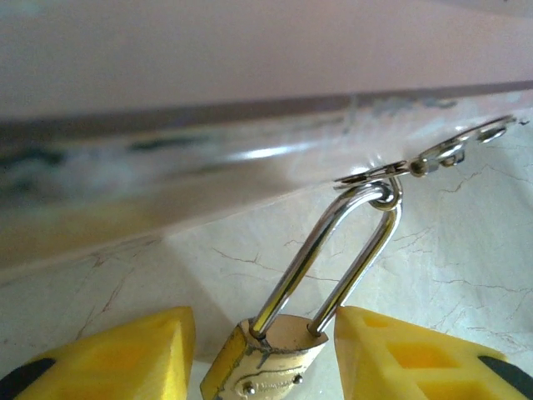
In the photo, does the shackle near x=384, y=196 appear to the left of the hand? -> Nope
